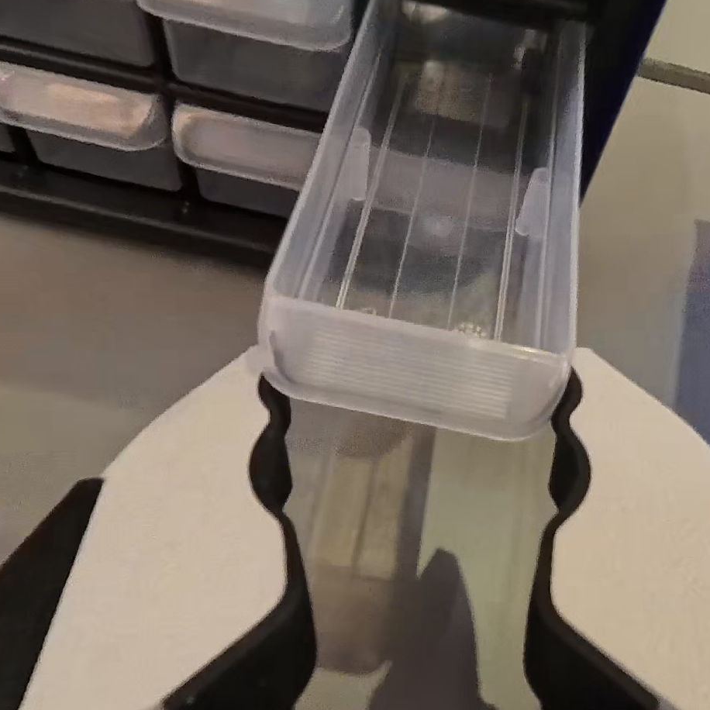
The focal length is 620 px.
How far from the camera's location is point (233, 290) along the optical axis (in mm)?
245

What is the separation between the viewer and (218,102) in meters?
0.206

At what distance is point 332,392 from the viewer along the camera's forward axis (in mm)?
112

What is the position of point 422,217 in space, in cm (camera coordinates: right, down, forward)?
(1.8, -3.2, 15.2)

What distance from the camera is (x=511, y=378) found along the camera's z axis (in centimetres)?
10.6

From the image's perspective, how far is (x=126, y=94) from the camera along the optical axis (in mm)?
211

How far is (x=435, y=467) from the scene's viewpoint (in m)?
0.201

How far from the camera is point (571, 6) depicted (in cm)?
15.4

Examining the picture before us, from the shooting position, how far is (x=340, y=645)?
0.546ft

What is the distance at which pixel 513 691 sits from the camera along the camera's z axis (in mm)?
159
